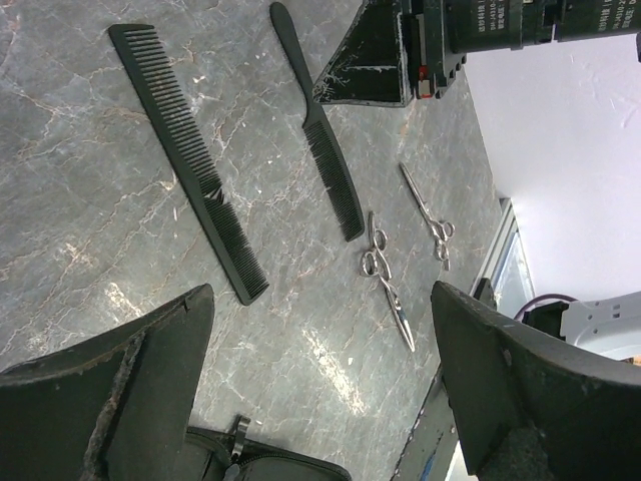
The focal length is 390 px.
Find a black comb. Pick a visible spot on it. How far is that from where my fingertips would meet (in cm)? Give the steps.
Where the fingertips would meet: pixel (322, 291), depth ≈ 14.9 cm
Black comb: pixel (136, 42), depth ≈ 22.1 cm
Ahead = object depth - fingertip depth = 22.1 - 14.9 = 7.2 cm
Right of the fingertips ≈ -10.6 cm
Down from the fingertips ≈ -13.2 cm
Total distance = √(ahead² + right² + down²) = √(7.2² + (-10.6)² + (-13.2)²) = 18.4 cm
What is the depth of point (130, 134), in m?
0.219
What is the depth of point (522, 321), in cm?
51.7
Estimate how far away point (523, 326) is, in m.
0.099
